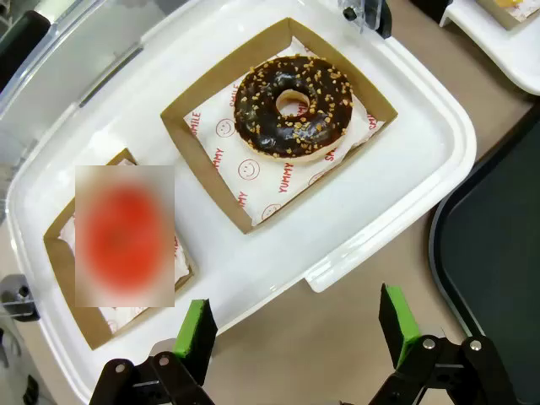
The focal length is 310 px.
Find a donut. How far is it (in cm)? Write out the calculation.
Pixel: (310, 80)
Endpoints: (234, 102), (351, 114)
Span in the image = √((351 − 234)² + (114 − 102)²) = 118 px
Physical span ≈ 8.9 cm
Depth = focal length × physical span ÷ span in the image = 310 × 8.9 ÷ 118 = 23.4 cm
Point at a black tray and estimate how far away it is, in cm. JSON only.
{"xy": [484, 235], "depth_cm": 20.9}
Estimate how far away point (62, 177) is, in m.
0.298
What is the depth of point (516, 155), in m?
0.208
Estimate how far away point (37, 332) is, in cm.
27.1
